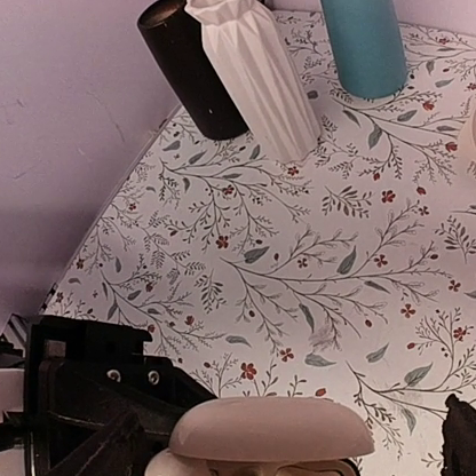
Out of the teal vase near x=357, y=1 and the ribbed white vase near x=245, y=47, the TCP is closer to the ribbed white vase.
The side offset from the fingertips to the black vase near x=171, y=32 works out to 5 in left.
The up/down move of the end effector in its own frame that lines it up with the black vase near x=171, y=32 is 5 in up.
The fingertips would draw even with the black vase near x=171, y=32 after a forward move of 15 in.
